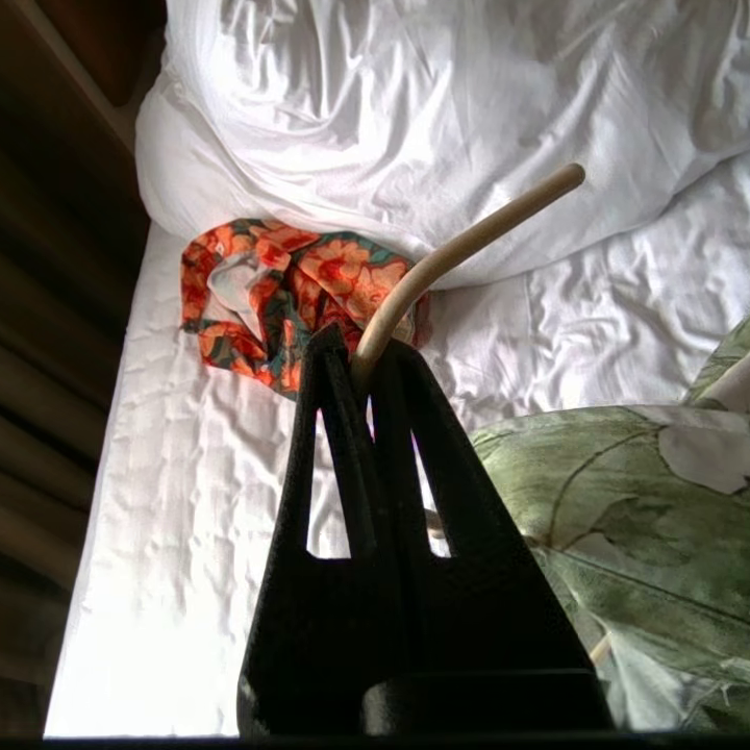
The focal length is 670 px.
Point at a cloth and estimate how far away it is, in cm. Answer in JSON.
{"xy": [281, 282], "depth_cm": 89.9}
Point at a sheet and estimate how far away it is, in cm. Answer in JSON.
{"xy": [591, 331], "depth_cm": 77.5}
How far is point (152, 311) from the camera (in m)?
1.20
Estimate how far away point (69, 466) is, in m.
1.69
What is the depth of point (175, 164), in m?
1.11
